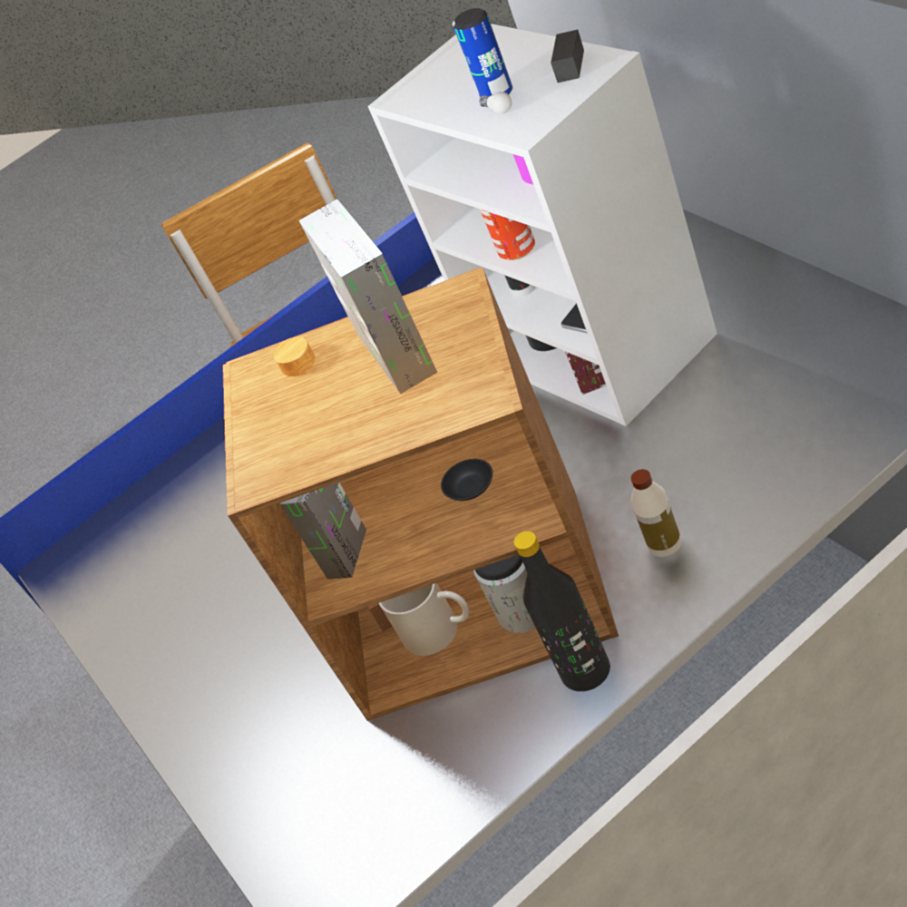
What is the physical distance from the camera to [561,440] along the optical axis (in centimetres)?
237.9

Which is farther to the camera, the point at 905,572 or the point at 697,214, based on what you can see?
the point at 697,214

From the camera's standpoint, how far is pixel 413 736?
6.727ft

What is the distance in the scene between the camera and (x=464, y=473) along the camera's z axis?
6.649 ft

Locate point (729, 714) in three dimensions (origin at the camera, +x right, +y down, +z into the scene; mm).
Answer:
(320, 302, 1604)

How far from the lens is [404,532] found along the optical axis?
1994 mm

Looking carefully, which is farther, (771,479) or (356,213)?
(356,213)

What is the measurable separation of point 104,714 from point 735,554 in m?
2.013

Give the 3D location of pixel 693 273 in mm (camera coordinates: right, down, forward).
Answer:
(404, -303, 2327)

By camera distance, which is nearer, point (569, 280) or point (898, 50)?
point (898, 50)

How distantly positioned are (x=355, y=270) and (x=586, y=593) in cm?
68.5

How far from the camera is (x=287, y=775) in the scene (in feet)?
6.825

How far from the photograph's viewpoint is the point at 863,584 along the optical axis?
165.9cm

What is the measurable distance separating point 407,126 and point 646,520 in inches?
29.92

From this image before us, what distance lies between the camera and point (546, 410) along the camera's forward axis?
2444mm

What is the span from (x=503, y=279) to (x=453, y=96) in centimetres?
42.7

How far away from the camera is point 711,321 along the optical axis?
7.903 feet
